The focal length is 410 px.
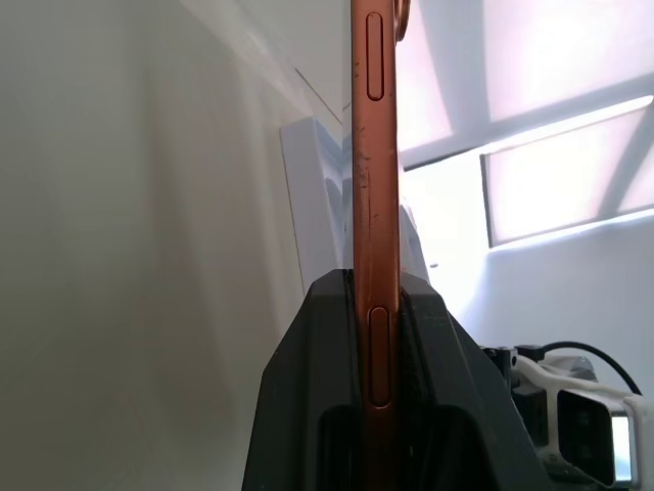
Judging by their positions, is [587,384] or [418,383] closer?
[418,383]

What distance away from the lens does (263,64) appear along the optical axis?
10.38 inches

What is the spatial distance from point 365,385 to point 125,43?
0.469ft

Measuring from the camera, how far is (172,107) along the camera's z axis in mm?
158

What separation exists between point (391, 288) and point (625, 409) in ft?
0.670

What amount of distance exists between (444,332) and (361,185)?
0.030 m

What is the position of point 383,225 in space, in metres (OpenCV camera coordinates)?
(0.010, -0.004, 0.075)

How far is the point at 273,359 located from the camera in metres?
0.066

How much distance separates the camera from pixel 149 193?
0.134 meters

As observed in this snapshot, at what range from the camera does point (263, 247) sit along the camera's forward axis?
0.657 feet

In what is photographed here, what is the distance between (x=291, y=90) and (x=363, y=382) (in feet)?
0.907

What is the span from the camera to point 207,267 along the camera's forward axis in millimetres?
153

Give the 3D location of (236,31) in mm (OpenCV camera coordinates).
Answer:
(-55, -129, 237)

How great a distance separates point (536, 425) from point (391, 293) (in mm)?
222

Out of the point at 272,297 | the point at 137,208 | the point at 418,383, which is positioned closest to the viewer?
the point at 418,383

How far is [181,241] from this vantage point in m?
0.142

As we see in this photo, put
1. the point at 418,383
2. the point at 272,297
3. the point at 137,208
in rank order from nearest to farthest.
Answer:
1. the point at 418,383
2. the point at 137,208
3. the point at 272,297

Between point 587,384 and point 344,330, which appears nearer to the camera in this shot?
point 344,330

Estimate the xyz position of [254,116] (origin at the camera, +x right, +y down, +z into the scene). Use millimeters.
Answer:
(-43, -76, 231)

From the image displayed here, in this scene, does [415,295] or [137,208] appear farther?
[137,208]

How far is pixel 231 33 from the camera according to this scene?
0.229 metres

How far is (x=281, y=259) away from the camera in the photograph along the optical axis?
21.6 cm

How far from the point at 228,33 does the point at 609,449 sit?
0.986 feet
